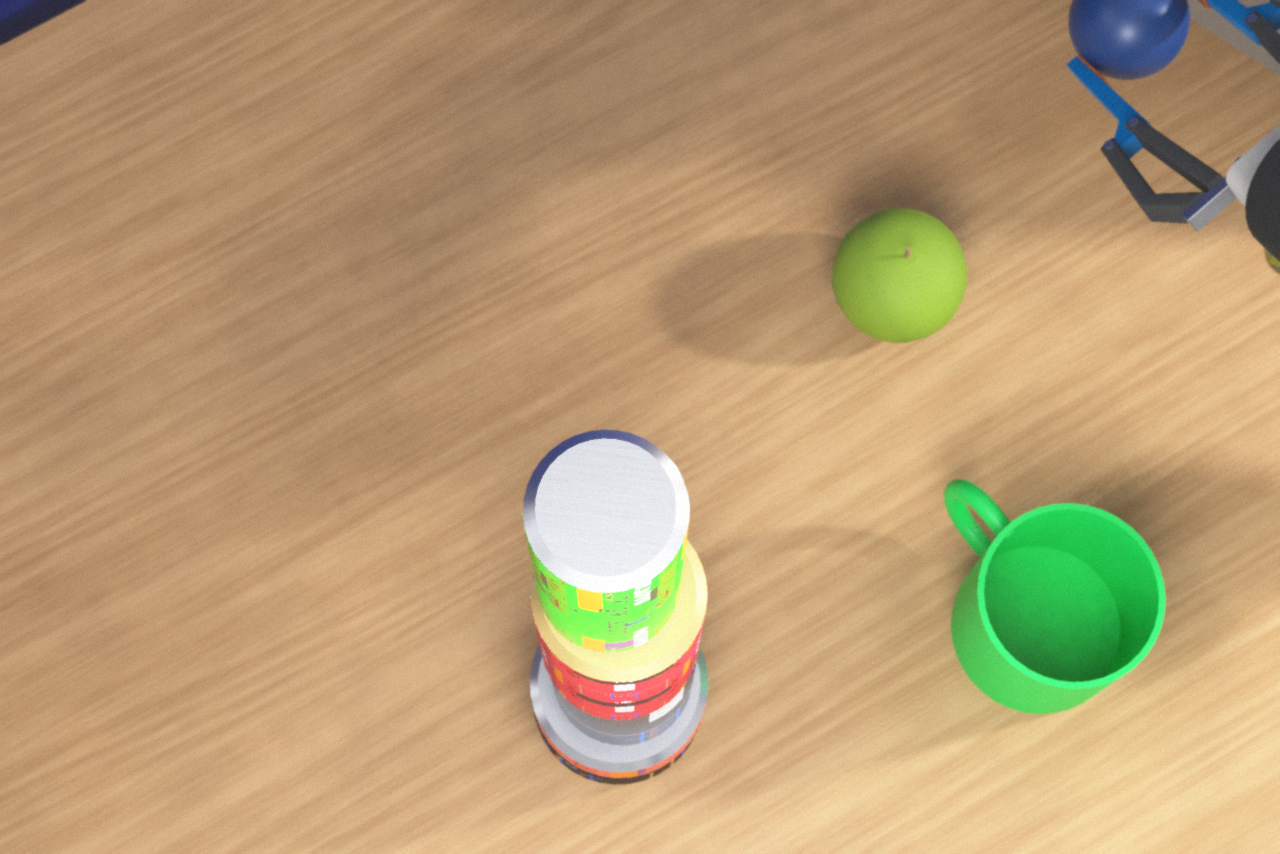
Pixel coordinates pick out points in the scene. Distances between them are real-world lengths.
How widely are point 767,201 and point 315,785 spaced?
15.12 inches

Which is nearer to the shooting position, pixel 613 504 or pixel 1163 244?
pixel 613 504

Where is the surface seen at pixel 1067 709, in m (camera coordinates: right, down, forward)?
(0.214, 0.142, 1.171)

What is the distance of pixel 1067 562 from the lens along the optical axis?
1189 mm

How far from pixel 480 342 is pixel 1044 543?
308 mm

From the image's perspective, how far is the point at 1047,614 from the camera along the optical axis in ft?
3.88

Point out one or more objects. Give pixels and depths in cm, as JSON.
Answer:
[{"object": "can", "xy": [607, 538], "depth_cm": 73.8}]

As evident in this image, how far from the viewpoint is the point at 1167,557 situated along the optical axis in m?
1.19

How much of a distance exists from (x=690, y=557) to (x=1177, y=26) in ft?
1.29

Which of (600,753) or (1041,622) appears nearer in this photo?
(600,753)

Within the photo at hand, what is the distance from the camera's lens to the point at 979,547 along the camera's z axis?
46.00 inches

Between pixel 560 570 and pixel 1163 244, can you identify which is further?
pixel 1163 244

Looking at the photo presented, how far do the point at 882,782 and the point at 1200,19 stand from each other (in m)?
0.45

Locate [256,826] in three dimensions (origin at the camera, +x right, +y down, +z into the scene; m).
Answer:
(-0.190, 0.198, 1.158)

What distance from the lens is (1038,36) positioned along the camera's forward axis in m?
1.26

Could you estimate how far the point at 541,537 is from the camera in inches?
29.06

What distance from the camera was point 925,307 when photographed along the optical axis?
3.838 feet

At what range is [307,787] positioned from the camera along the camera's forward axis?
1163mm
